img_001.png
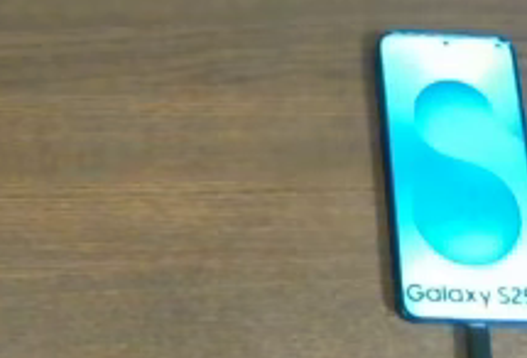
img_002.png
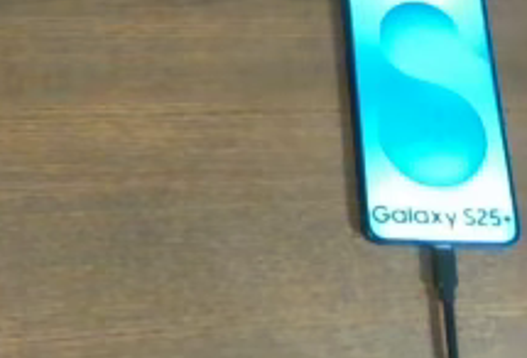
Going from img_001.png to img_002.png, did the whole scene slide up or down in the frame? Up
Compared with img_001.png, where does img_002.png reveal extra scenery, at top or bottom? Bottom
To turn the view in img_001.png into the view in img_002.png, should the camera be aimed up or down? Down
